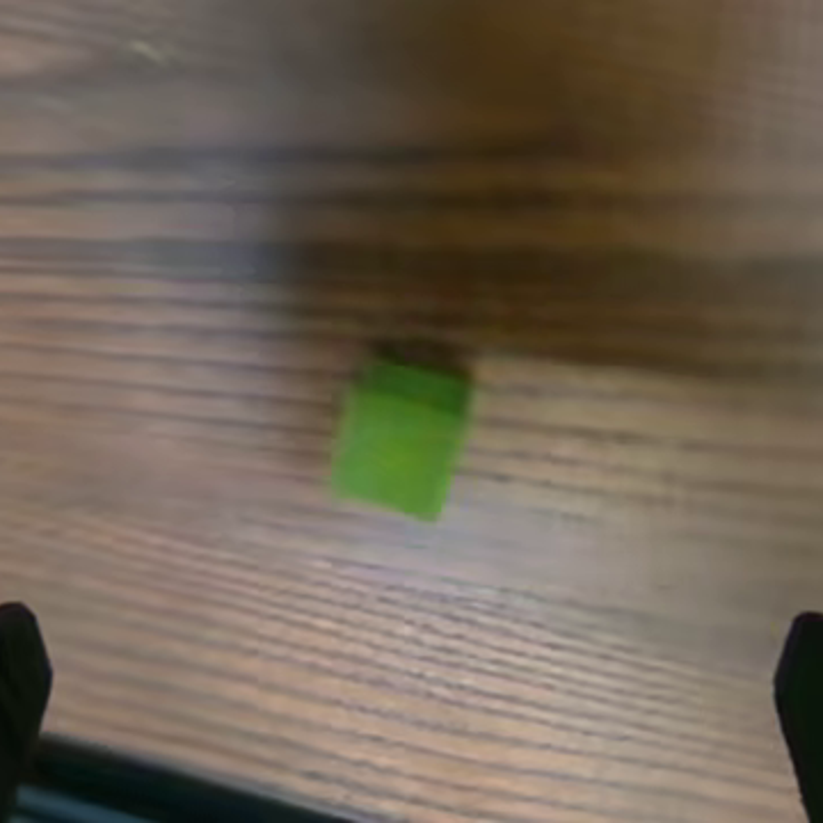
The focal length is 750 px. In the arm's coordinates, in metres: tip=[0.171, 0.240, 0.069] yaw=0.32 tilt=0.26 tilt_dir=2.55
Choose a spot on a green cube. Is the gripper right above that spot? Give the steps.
Green cube: pixel (401, 437)
Going straight down, the gripper lands at: (455, 479)
Gap right in the picture ~ -0.012 m
Gap up in the picture ~ 0.009 m
Picture right, in the arm's axes = (cos(yaw), sin(yaw)) = (cos(0.32), sin(0.32)) = (0.949, 0.315)
Picture up, in the arm's axes = (-sin(yaw), cos(yaw)) = (-0.315, 0.949)
Move = gap right * picture right + gap up * picture up = -0.012 * (0.949, 0.315) + 0.009 * (-0.315, 0.949) = (-0.014, 0.005) m
Goal = tip + move = (0.171, 0.240) + (-0.014, 0.005) = (0.157, 0.245) m
Distance to move = sqrt((-0.014)**2 + 0.005**2) = 0.015 m
Lined up (within 0.02 m)? 0.015 < 0.02, so yes
